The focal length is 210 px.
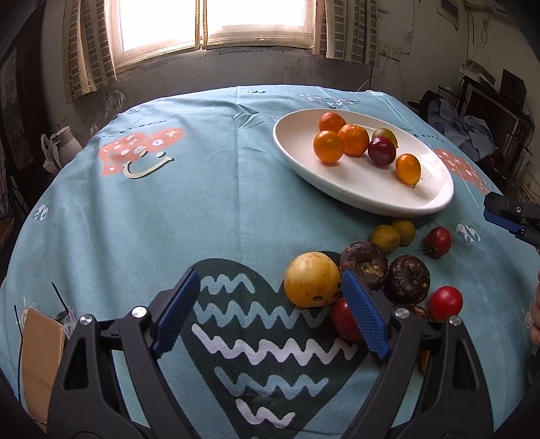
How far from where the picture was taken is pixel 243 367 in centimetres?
10.0

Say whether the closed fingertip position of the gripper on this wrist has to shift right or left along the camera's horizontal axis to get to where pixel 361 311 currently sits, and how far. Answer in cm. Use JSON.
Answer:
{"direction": "right", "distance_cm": 4.3}

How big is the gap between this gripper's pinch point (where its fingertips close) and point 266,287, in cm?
2.0

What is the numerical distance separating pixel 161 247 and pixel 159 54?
1060mm

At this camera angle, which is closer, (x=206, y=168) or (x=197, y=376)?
(x=197, y=376)

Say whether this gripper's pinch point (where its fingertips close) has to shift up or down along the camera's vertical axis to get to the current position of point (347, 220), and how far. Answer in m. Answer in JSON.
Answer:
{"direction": "up", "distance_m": 0.029}

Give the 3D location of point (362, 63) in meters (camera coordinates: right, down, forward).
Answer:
(0.448, -0.728, 0.734)

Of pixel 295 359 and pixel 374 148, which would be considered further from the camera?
pixel 374 148

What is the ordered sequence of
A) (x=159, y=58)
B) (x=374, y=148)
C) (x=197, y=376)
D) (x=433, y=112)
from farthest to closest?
1. (x=433, y=112)
2. (x=159, y=58)
3. (x=374, y=148)
4. (x=197, y=376)

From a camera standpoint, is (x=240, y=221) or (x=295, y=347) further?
(x=240, y=221)

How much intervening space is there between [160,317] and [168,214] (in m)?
0.133

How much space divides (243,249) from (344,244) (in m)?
0.084

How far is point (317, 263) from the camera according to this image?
122 millimetres

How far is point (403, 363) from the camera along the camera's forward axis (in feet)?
0.134

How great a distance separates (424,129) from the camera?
360mm

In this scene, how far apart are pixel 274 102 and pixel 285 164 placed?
0.226 metres

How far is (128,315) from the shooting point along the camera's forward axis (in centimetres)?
6.2

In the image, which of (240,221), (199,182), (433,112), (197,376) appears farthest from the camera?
(433,112)

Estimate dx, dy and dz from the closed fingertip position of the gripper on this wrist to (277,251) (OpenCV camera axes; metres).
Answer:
(0.006, -0.006, 0.032)

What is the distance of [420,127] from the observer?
14.40 inches

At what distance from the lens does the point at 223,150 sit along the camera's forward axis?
0.854 ft

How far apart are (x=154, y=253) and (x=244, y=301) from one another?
0.086 metres

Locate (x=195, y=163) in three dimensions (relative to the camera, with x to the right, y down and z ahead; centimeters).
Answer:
(-9.1, -6.2, 23.7)

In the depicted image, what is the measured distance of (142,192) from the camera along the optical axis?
0.198 m

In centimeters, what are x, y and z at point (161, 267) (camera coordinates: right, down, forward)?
(-8.6, 4.2, 14.5)

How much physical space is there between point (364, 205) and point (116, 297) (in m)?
0.218

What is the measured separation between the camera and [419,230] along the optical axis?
0.579 ft
